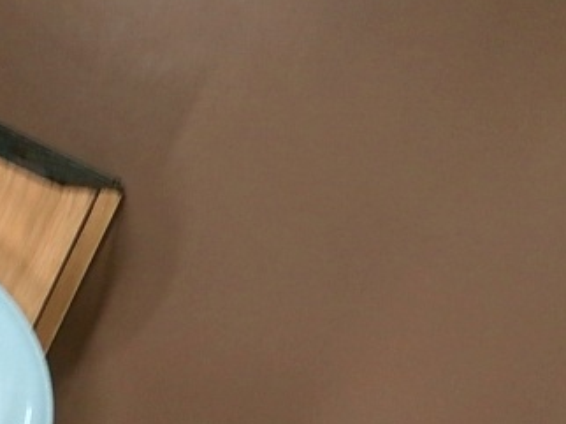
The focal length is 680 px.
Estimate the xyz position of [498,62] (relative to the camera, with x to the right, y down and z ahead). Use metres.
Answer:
(0.165, -0.114, 0.545)

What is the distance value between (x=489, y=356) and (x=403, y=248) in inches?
4.47

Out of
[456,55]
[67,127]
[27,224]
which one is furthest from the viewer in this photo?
[456,55]

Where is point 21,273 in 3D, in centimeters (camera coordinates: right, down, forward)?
(-13.6, 3.2, 34.4)

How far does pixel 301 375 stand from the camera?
54.0cm

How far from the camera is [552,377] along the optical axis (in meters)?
0.56

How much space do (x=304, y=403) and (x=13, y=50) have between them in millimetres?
351

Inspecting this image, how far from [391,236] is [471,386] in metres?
0.14

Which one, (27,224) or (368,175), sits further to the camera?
(368,175)

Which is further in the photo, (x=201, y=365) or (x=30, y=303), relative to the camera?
(x=201, y=365)

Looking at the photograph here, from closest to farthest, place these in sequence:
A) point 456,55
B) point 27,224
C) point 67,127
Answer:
point 27,224, point 67,127, point 456,55

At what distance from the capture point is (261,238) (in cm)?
52.9

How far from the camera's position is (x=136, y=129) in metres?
0.51

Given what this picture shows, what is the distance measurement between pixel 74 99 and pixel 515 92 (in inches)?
13.32

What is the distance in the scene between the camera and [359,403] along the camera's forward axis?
54.5cm

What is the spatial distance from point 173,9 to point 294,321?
25.3 centimetres

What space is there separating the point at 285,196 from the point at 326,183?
3.3 cm

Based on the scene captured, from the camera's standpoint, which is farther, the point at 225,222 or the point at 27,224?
the point at 225,222

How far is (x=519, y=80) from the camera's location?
0.55m

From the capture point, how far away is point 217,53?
517mm

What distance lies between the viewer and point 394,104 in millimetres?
536

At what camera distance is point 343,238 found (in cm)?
53.6

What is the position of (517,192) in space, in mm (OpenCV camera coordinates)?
(185, -14, 553)
